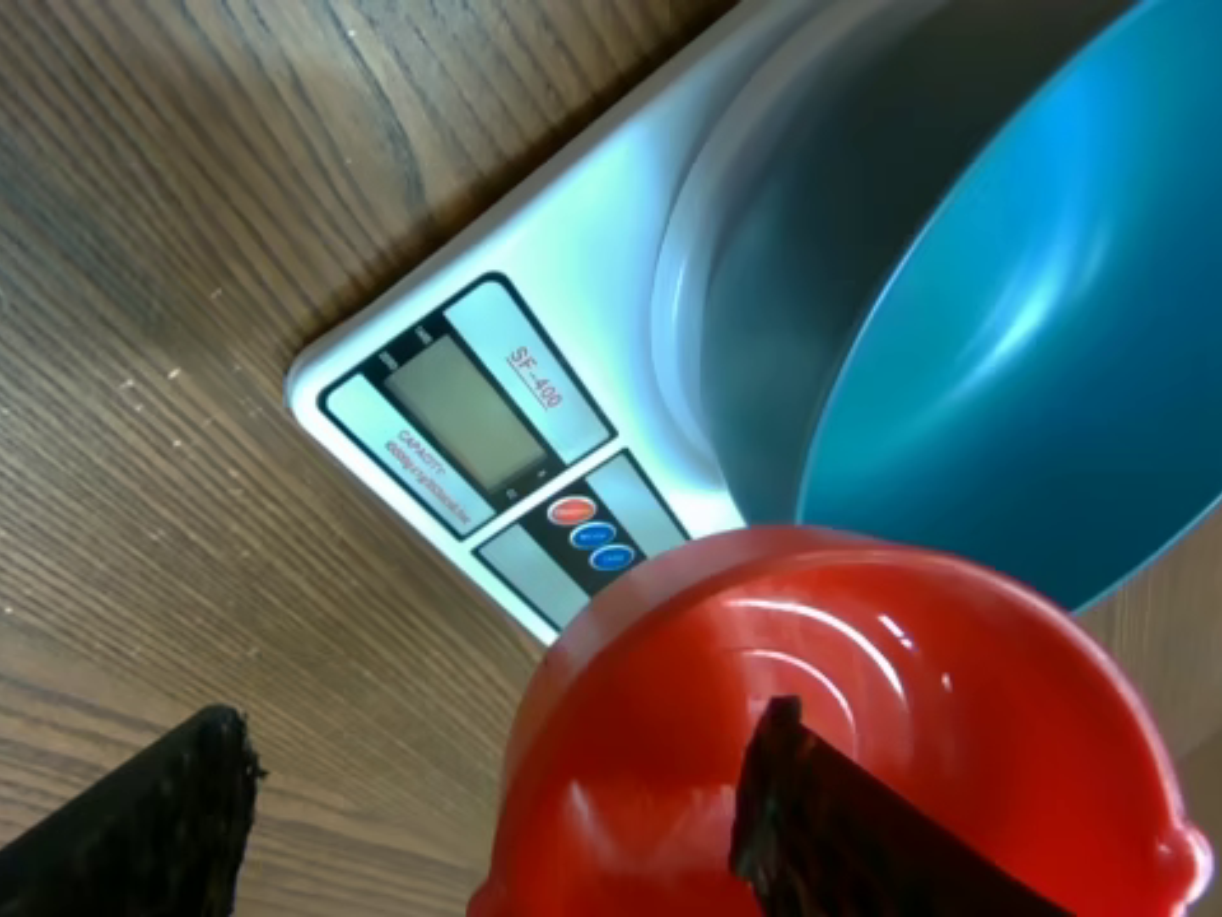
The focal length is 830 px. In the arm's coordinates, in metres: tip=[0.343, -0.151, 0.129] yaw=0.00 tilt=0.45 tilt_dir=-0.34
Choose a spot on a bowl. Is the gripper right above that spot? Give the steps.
Bowl: at (1070, 332)
Where the gripper would land: (270, 305)
Gap right in the image: about 0.213 m
Gap up in the image: about -0.020 m
Image right, in the arm's axes = (cos(yaw), sin(yaw)) = (cos(0.00), sin(0.00)) = (1.000, 0.000)
Image up, in the arm's axes = (-sin(yaw), cos(yaw)) = (0.000, 1.000)
Move = gap right * image right + gap up * image up = 0.213 * (1.000, 0.000) + (-0.020) * (0.000, 1.000) = (0.213, -0.020) m
Target = tip + move = (0.343, -0.151) + (0.213, -0.020) = (0.556, -0.171) m
Length of the move = sqrt(0.213^2 + (-0.020)^2) = 0.214 m
Lined up (within 0.02 m)? 0.214 >= 0.02, so no
